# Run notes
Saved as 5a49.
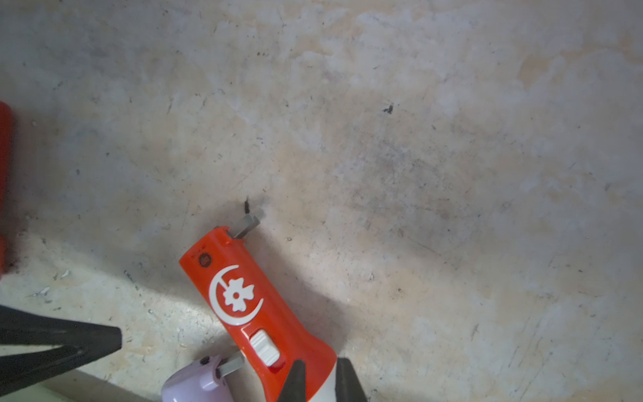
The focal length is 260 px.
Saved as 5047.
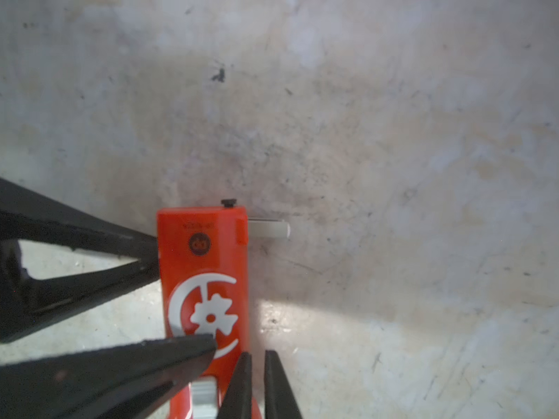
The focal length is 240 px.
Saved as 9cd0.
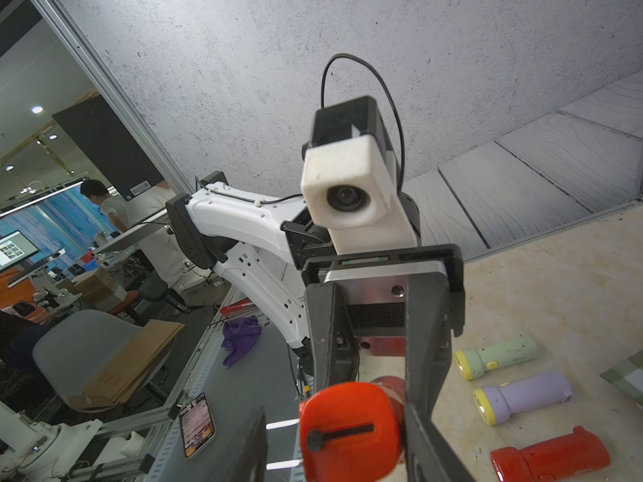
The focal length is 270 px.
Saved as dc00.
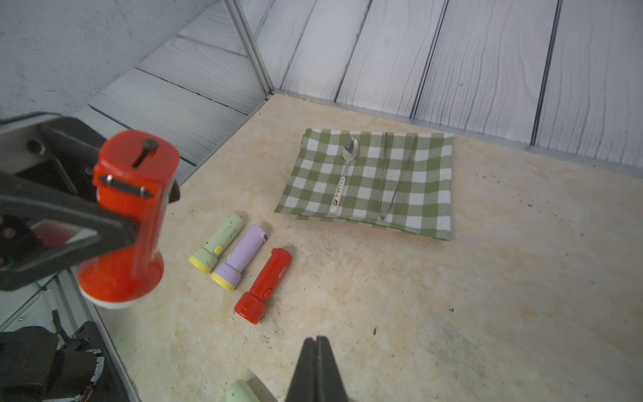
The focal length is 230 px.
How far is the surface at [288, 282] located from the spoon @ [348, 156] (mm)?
Approx. 266 millimeters.
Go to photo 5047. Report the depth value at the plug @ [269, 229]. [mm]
Approx. 108 millimeters.
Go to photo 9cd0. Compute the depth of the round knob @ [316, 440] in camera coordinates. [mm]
Approx. 90 millimeters.
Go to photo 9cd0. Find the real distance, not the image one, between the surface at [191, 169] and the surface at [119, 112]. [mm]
Approx. 164 millimeters.
